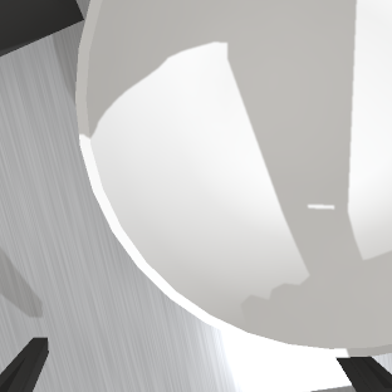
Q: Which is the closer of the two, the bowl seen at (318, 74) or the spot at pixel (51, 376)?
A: The bowl seen at (318, 74)
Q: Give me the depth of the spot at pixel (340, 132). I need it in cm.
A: 12.9 cm
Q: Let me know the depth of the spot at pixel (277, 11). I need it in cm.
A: 11.6 cm
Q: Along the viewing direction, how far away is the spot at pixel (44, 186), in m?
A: 0.133 m
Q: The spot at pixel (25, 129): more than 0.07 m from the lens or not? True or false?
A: True
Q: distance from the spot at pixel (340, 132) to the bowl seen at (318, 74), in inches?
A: 0.8 in
